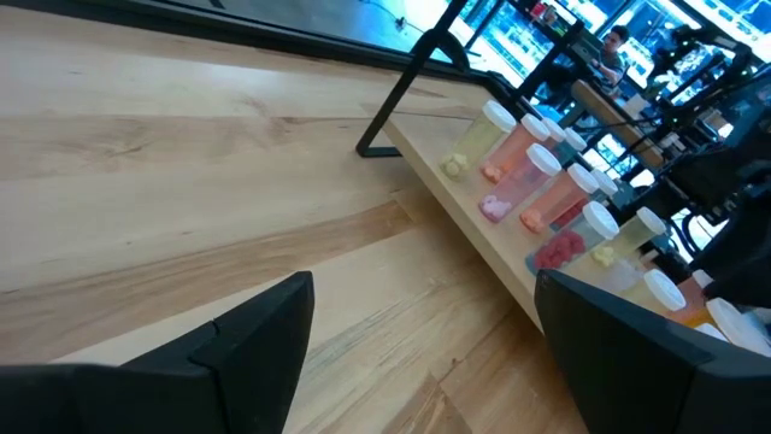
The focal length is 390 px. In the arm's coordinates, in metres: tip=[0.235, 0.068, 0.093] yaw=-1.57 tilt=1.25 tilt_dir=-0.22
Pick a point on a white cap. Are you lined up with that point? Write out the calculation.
White cap: at (600, 221)
Going straight down, the gripper lands at: (275, 416)
Gap right in the image ≈ 0.148 m
Gap up in the image ≈ 0.117 m
Image right, in the arm's axes = (cos(yaw), sin(yaw)) = (cos(-1.57), sin(-1.57)) = (0.001, -1.000)
Image up, in the arm's axes = (-sin(yaw), cos(yaw)) = (1.000, 0.001)
Move = gap right × image right + gap up × image up = 0.148 × (0.001, -1.000) + 0.117 × (1.000, 0.001) = (0.117, -0.148) m
Goal = tip + move = (0.235, 0.068) + (0.117, -0.148) = (0.352, -0.080) m
Distance to move = √(0.117² + (-0.148)²) = 0.189 m
Lined up (within 0.02 m)? 0.189 ≥ 0.02, so no
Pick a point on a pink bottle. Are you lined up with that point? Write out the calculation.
Pink bottle: at (536, 169)
Going straight down, the gripper lands at: (275, 416)
Gap right in the image ≈ 0.113 m
Gap up in the image ≈ 0.156 m
Image right, in the arm's axes = (cos(yaw), sin(yaw)) = (cos(-1.57), sin(-1.57)) = (0.001, -1.000)
Image up, in the arm's axes = (-sin(yaw), cos(yaw)) = (1.000, 0.001)
Move = gap right × image right + gap up × image up = 0.113 × (0.001, -1.000) + 0.156 × (1.000, 0.001) = (0.156, -0.113) m
Goal = tip + move = (0.235, 0.068) + (0.156, -0.113) = (0.391, -0.045) m
Distance to move = √(0.156² + (-0.113)²) = 0.193 m
Lined up (within 0.02 m)? 0.193 ≥ 0.02, so no
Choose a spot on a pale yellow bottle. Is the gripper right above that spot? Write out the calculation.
Pale yellow bottle: at (494, 124)
Going straight down, the gripper lands at: (275, 416)
Gap right in the image ≈ 0.079 m
Gap up in the image ≈ 0.182 m
Image right, in the arm's axes = (cos(yaw), sin(yaw)) = (cos(-1.57), sin(-1.57)) = (0.001, -1.000)
Image up, in the arm's axes = (-sin(yaw), cos(yaw)) = (1.000, 0.001)
Move = gap right × image right + gap up × image up = 0.079 × (0.001, -1.000) + 0.182 × (1.000, 0.001) = (0.182, -0.079) m
Goal = tip + move = (0.235, 0.068) + (0.182, -0.079) = (0.417, -0.011) m
Distance to move = √(0.182² + (-0.079)²) = 0.198 m
Lined up (within 0.02 m)? 0.198 ≥ 0.02, so no
